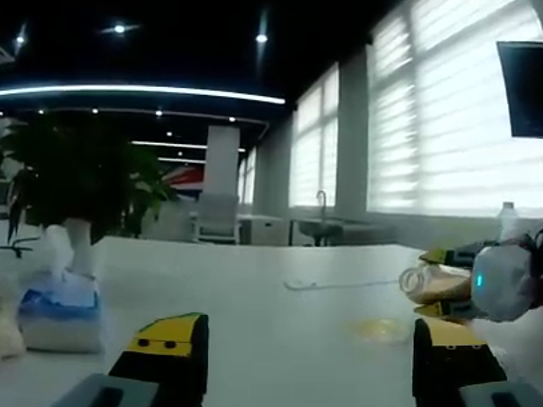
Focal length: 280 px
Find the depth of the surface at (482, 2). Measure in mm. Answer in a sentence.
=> The depth is 1033 millimeters.
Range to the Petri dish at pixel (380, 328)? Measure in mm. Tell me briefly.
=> Approximately 364 millimeters.
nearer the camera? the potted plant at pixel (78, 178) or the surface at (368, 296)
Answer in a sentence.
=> The potted plant at pixel (78, 178) is closer to the camera.
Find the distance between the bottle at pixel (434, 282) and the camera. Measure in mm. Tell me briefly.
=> Around 337 millimeters.
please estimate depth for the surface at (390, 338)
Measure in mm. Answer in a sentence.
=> The surface at (390, 338) sits about 328 millimeters away.
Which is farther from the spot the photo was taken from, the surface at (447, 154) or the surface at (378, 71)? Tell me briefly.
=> The surface at (378, 71), I'd say.
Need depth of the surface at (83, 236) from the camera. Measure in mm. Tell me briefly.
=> Somewhere near 404 millimeters.
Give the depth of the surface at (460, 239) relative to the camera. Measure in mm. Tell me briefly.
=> Close to 1316 millimeters.
